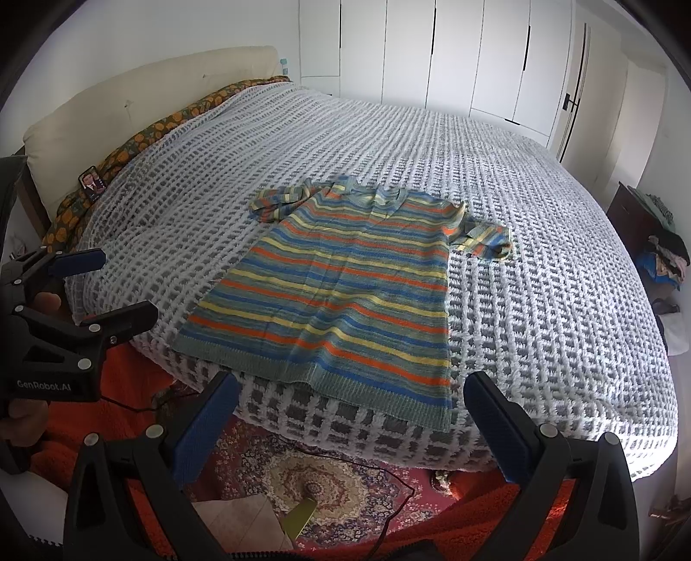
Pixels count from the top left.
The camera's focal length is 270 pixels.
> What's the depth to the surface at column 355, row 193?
0.656 meters
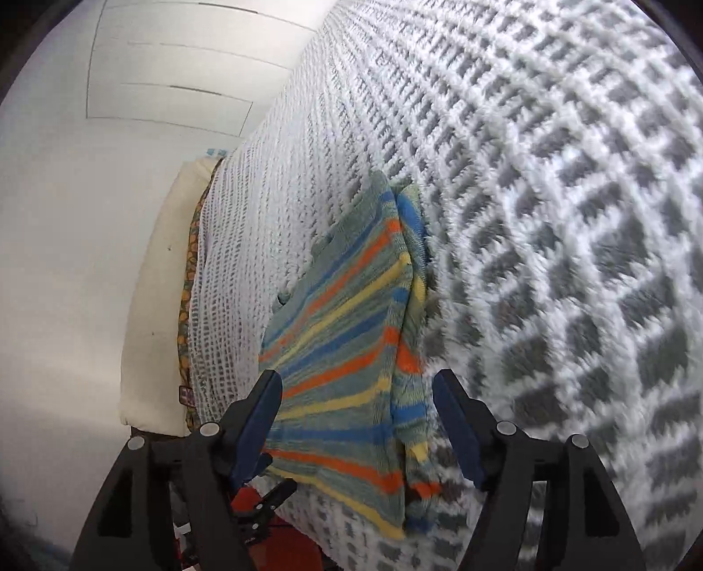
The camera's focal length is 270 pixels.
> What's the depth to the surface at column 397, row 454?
0.146 meters
